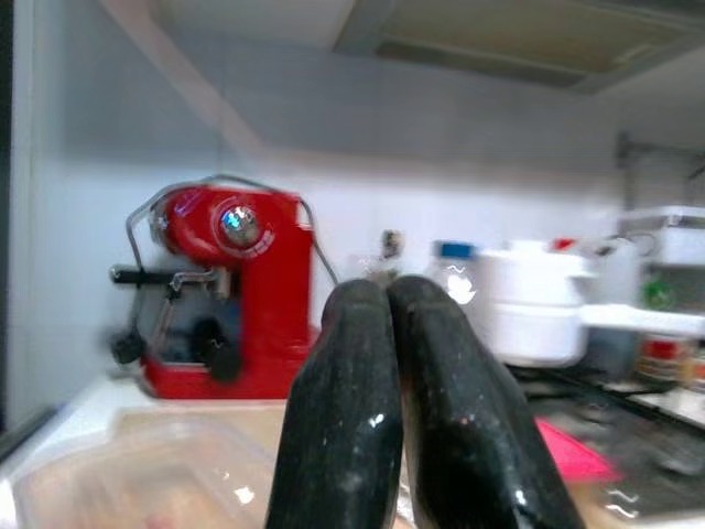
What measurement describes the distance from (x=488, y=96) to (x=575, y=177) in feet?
0.788

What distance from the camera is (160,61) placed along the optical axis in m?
0.704

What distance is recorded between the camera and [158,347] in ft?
1.988

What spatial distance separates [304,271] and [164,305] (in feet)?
0.717

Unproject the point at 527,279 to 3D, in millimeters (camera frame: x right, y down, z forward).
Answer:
(258, 34, 648)

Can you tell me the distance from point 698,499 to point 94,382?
2.559ft

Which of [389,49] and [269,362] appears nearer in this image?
[269,362]

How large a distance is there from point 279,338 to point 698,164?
0.960m

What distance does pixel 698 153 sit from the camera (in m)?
0.937

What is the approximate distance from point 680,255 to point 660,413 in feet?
1.172

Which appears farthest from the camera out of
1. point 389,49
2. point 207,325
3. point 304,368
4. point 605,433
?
point 389,49

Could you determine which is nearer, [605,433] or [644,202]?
[605,433]

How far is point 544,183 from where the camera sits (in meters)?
0.864

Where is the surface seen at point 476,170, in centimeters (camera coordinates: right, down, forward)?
(23.5, -16.2, 83.2)

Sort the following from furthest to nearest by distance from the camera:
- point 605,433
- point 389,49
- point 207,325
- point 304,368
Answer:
point 389,49, point 207,325, point 605,433, point 304,368

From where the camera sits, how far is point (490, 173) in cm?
83.7

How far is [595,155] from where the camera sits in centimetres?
88.9

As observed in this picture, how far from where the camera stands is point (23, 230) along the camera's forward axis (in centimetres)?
65.1

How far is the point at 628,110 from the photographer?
0.904 meters

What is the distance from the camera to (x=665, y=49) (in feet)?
2.436

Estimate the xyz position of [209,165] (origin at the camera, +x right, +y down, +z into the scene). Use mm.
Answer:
(-234, -150, 733)

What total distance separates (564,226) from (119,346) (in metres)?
0.811

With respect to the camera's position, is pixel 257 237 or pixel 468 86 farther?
pixel 468 86
